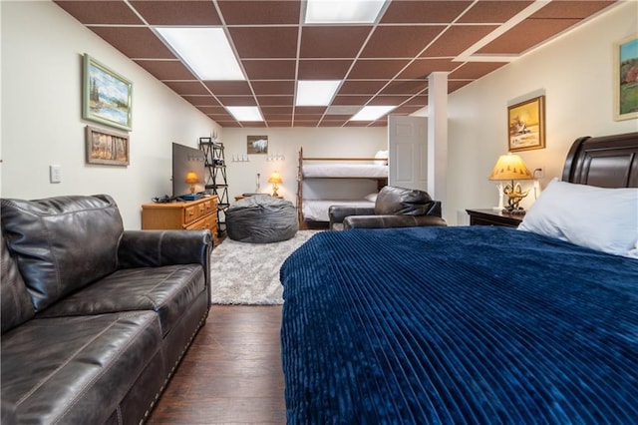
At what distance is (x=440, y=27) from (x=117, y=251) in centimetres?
305

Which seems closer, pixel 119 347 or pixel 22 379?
pixel 22 379

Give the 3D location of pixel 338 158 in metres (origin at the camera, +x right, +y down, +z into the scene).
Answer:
(0.45, -1.26, 6.71)

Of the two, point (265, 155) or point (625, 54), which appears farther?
point (265, 155)

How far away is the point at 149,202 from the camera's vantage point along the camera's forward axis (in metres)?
3.50

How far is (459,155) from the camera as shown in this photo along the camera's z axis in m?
4.29

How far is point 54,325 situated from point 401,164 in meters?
4.16

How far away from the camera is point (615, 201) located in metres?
1.40

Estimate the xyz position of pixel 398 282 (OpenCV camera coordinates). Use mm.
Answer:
(249, 221, 905)

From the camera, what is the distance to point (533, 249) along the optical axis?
1316mm

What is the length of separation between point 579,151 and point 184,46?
3736 millimetres

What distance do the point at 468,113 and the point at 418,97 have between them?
829mm

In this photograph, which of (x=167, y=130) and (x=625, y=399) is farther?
(x=167, y=130)

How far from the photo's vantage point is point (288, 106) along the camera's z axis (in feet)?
16.2

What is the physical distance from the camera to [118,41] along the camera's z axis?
2682 millimetres

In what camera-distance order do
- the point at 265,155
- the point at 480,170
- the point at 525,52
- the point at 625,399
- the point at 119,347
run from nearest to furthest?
the point at 625,399 < the point at 119,347 < the point at 525,52 < the point at 480,170 < the point at 265,155

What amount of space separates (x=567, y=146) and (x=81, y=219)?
383 centimetres

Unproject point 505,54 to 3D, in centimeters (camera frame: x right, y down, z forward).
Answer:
(201, -170, 311)

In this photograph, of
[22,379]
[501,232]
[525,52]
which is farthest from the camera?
[525,52]

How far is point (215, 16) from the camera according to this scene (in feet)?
7.59

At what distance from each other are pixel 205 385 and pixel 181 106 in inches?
165

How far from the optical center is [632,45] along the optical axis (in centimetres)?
214

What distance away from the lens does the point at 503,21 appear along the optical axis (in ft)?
8.03
